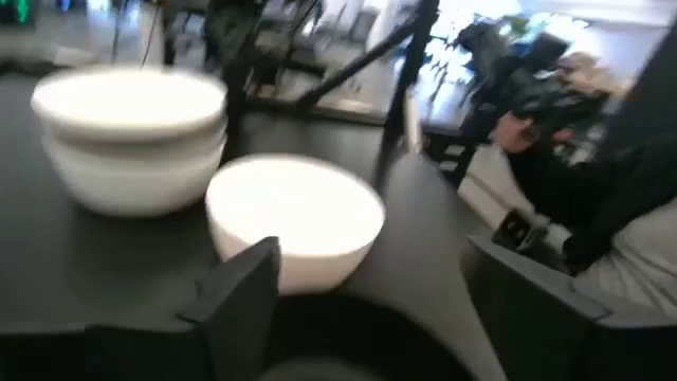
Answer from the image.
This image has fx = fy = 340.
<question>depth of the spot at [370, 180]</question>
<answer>0.532 m</answer>
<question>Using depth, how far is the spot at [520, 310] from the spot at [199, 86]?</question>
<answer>0.423 m</answer>
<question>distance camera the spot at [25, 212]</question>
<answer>0.304 m</answer>
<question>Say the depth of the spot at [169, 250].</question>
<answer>0.307 m</answer>
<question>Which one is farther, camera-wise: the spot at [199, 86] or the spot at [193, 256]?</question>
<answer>The spot at [199, 86]</answer>
